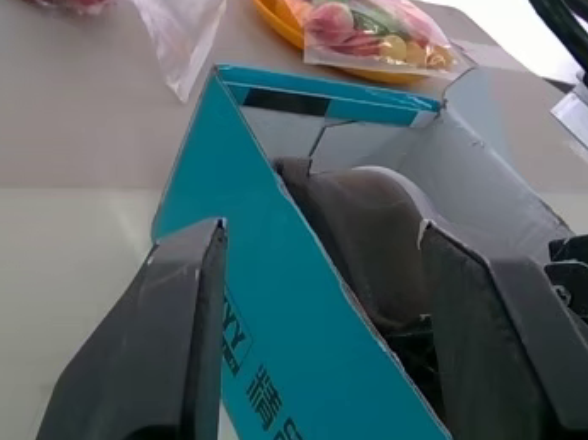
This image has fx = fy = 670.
[request] Could you estimate how far pixel (x=276, y=236) is from the camera?
[reply] around 22 cm
[request] Checking: how far is pixel (x=104, y=206) from my camera right now?
[reply] around 32 cm
[request] Pixel (x=276, y=0) from pixel (x=104, y=206), distance?
[reply] around 33 cm
[request] Which would the camera see as farther away: pixel (x=345, y=223) or pixel (x=469, y=77)?
[reply] pixel (x=469, y=77)
[request] How far is pixel (x=469, y=77) to pixel (x=384, y=99)?
[reply] around 6 cm
[request] What is the distance between pixel (x=345, y=223) and pixel (x=179, y=250), measured point to point?
[reply] around 16 cm
[request] i need the depth for pixel (x=384, y=99)
[reply] around 32 cm
[request] Pixel (x=276, y=0) — depth?
[reply] around 58 cm
